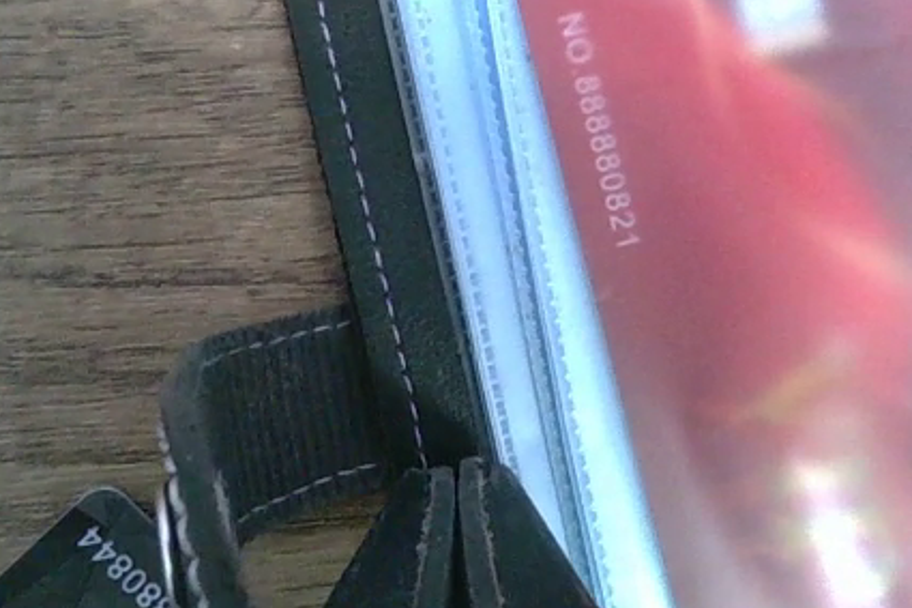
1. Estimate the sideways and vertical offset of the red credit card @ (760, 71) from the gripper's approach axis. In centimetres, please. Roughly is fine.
Right: 3 cm and up: 5 cm
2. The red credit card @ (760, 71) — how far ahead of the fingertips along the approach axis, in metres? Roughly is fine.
About 0.02 m
